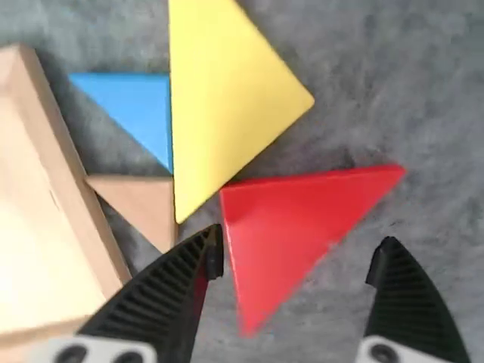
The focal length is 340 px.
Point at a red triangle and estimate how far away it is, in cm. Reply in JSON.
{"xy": [295, 227], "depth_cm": 13.0}
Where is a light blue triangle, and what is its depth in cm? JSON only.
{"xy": [132, 110], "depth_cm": 11.9}
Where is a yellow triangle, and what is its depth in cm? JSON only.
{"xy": [218, 97], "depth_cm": 11.7}
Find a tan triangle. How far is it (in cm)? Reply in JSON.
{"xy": [141, 204], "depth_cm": 13.0}
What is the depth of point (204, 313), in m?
0.154
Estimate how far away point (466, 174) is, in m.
0.133
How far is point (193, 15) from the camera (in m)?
0.110
